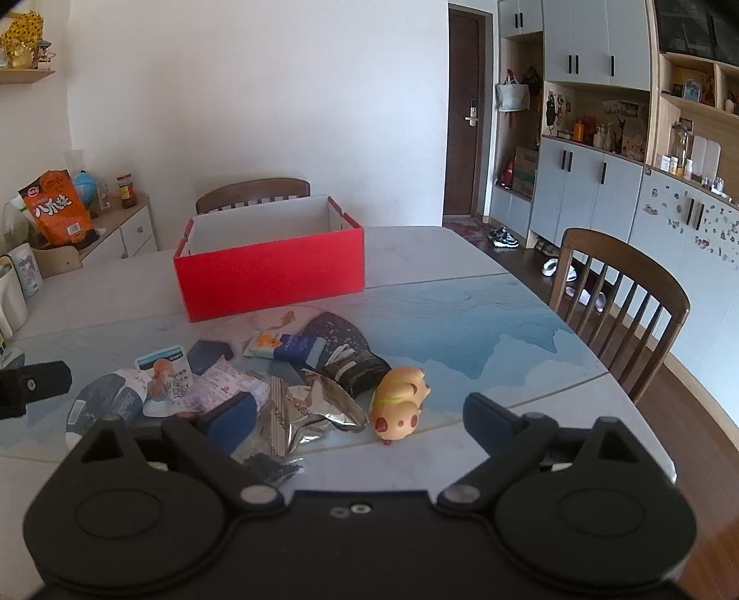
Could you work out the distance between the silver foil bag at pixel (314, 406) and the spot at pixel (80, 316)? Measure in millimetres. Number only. 545
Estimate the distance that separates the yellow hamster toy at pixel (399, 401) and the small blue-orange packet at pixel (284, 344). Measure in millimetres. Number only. 179
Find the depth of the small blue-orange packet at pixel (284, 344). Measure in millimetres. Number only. 418
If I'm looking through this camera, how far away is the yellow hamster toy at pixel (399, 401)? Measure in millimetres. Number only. 302
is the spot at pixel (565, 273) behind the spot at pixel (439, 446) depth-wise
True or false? True
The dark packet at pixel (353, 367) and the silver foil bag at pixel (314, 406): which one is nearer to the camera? silver foil bag
